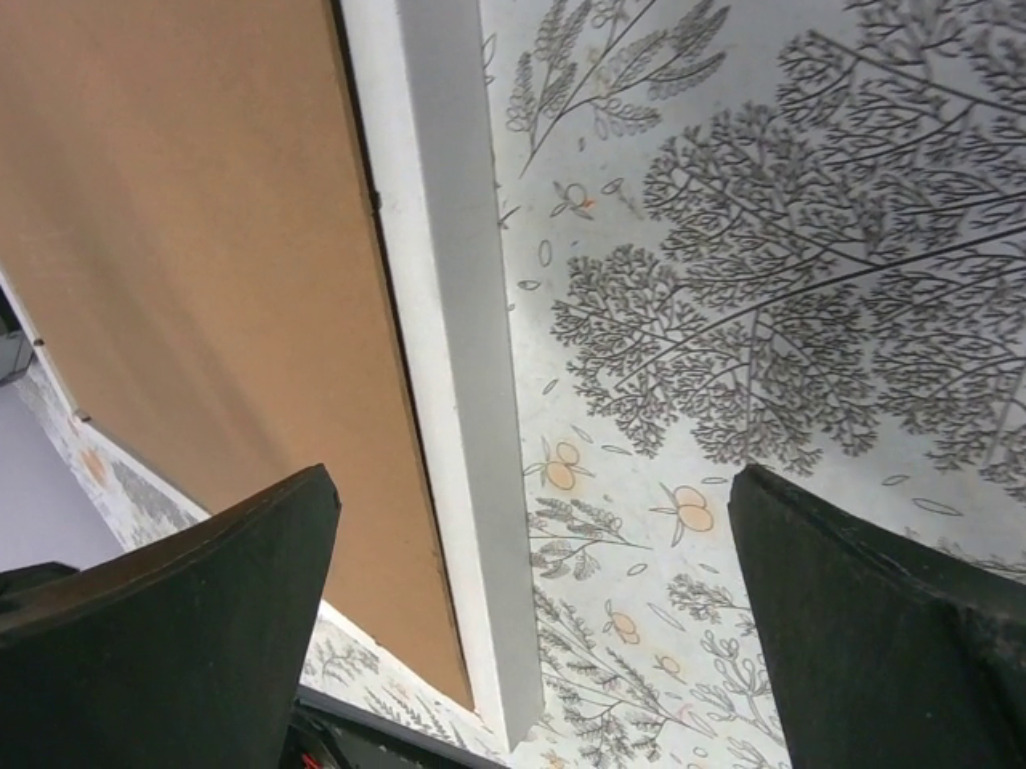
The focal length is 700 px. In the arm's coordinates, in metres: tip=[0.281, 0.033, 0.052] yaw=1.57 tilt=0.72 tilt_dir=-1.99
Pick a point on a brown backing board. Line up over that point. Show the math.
Brown backing board: pixel (140, 120)
Spot straight below the gripper: (649, 378)
Gap right in the picture ≈ -0.192 m
Gap up in the picture ≈ 0.044 m
Picture right, in the arm's axes = (cos(yaw), sin(yaw)) = (cos(1.57), sin(1.57)) = (0.001, 1.000)
Picture up, in the arm's axes = (-sin(yaw), cos(yaw)) = (-1.000, 0.001)
Move = gap right × picture right + gap up × picture up = -0.192 × (0.001, 1.000) + 0.044 × (-1.000, 0.001) = (-0.044, -0.192) m
New position = tip + move = (0.281, 0.033) + (-0.044, -0.192) = (0.237, -0.159) m
Length of the move = √((-0.044)² + (-0.192)²) = 0.197 m
Lined up before moving (within 0.02 m)? 0.197 ≥ 0.02, so no
